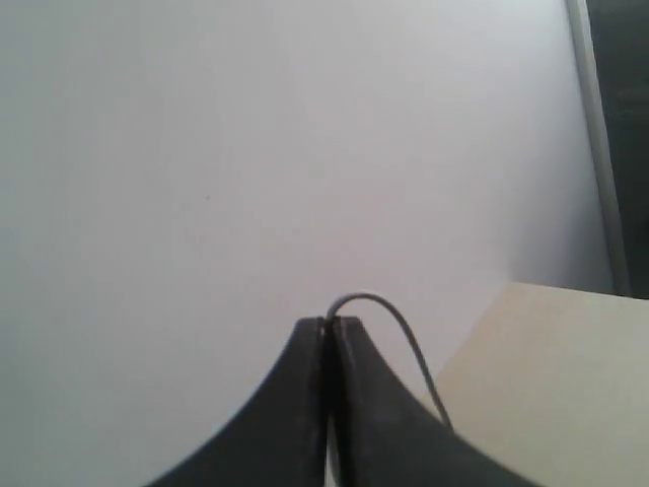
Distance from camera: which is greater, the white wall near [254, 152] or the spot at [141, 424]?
the white wall near [254, 152]
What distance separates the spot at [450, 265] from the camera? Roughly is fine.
97 cm
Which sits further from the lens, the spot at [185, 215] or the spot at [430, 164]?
the spot at [430, 164]
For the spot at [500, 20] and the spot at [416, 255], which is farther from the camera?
the spot at [500, 20]
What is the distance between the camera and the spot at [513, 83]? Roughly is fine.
110 cm
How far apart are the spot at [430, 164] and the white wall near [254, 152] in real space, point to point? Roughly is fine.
39 cm
